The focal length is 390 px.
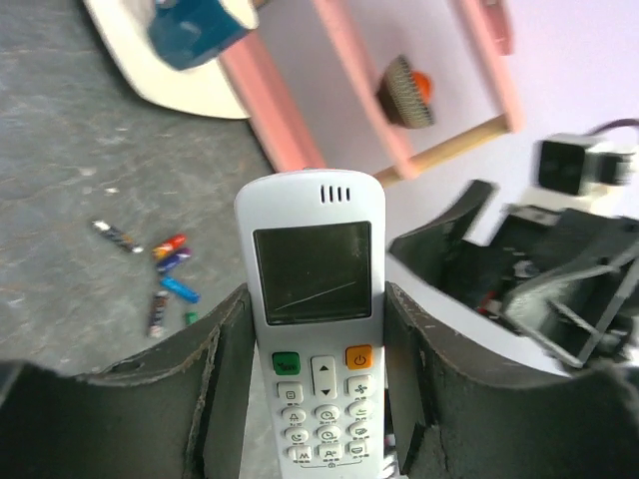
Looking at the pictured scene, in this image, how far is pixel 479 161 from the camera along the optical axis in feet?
2.416

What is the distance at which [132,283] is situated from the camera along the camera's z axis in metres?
0.333

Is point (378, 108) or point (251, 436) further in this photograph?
point (378, 108)

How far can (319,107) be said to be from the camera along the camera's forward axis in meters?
0.800

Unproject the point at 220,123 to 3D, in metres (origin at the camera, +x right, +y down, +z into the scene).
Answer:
(-0.149, -0.165, 0.551)

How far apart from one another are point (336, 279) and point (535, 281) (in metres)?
0.143

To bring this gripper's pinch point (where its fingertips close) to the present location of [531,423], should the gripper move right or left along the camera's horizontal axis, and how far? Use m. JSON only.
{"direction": "right", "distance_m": 0.026}

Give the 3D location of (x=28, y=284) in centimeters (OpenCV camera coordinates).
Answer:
(-20.2, 3.0, 26.3)

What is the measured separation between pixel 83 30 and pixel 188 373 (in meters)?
0.456

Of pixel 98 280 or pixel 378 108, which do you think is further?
pixel 378 108

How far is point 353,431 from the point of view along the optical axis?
15.2 cm

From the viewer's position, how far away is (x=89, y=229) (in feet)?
1.040

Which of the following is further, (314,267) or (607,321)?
(607,321)

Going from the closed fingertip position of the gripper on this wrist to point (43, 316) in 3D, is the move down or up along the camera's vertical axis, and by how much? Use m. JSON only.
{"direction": "down", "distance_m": 0.033}

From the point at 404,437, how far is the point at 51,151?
0.345 metres

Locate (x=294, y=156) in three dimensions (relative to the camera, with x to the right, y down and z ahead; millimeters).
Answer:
(-54, -143, 665)

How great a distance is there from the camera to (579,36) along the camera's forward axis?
2.094ft

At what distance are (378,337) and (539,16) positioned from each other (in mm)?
741

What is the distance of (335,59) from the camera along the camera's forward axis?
0.772m

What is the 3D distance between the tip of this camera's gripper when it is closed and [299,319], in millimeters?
20

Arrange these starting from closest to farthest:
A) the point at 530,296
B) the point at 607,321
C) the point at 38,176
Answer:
the point at 530,296, the point at 607,321, the point at 38,176

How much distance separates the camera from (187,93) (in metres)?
0.492

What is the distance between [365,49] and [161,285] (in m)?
0.542

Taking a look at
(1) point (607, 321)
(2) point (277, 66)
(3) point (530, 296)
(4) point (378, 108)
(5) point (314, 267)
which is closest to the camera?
(5) point (314, 267)

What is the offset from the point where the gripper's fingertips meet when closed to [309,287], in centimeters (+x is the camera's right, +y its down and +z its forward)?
(-0.3, -0.4, -2.1)

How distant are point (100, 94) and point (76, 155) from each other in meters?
0.086

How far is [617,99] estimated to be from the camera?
0.642 meters
